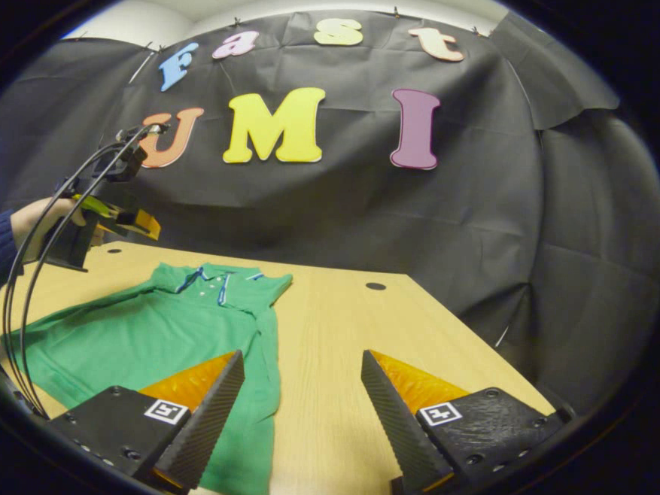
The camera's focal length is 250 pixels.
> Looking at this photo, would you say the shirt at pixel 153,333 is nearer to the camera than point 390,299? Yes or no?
Yes
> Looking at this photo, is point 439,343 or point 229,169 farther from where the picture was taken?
Point 229,169
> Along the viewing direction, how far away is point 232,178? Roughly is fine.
745 mm
